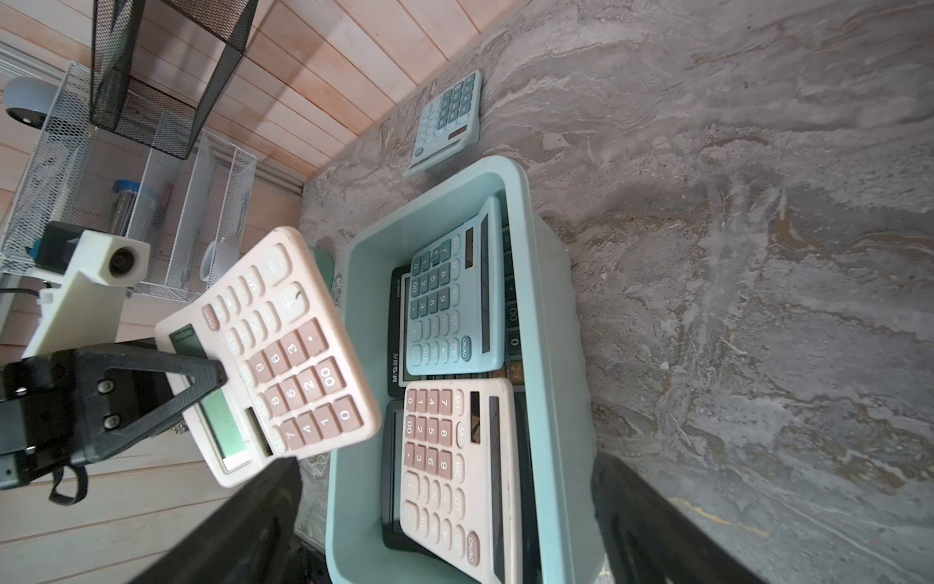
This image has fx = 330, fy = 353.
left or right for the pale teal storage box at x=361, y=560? left
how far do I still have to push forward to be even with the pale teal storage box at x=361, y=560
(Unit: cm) 8.7
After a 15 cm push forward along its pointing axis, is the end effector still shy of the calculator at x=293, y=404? no
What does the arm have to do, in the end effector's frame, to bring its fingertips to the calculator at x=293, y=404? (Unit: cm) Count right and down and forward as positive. [-9.7, 6.3, 8.8]
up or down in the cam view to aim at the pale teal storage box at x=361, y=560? down
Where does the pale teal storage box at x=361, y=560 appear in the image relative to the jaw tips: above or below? below
